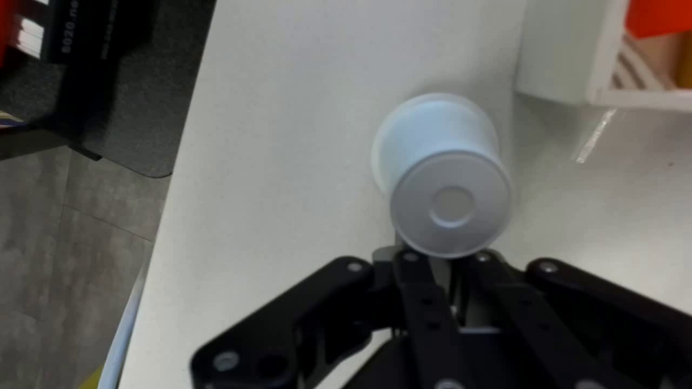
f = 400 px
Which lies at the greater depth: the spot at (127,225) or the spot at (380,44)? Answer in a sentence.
The spot at (127,225) is more distant.

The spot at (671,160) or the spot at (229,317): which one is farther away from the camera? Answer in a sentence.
The spot at (229,317), it's more distant.

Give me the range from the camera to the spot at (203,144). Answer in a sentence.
It's roughly 0.172 metres from the lens.

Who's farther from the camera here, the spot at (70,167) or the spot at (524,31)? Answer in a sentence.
The spot at (70,167) is more distant.

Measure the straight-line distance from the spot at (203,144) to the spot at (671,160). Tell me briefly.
Somewhere around 0.188 metres.

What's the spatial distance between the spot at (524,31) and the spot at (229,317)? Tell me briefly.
roughly 0.181 metres

